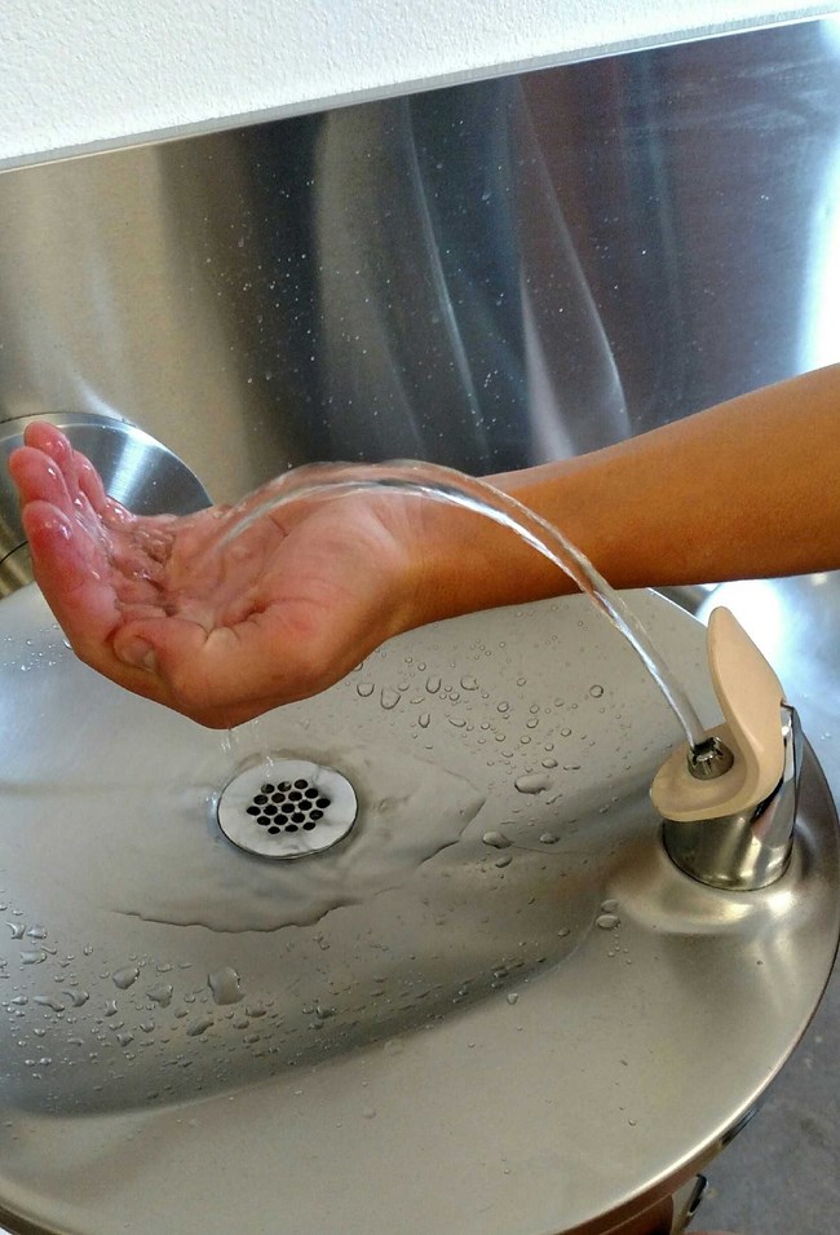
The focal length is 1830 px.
Q1. Before I do anything, I need to know how wide the white plastic spout seen at <738, 732> is. Answer in millimeters. No need to be exact. Return JSON.
A1. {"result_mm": 38}

Q2. width of the spout nozzle seen at <734, 775>? Answer in millimeters. No need to be exact. Return JSON.
A2. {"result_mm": 49}

Q3. If I set the spout nozzle seen at <734, 775> beside the perforated drain cover seen at <287, 808>, which one is bigger? Return JSON.
A3. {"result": "spout nozzle"}

Q4. the depth at the white plastic spout seen at <738, 732>? Answer in millimeters. No need to be exact. Return JSON.
A4. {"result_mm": 640}

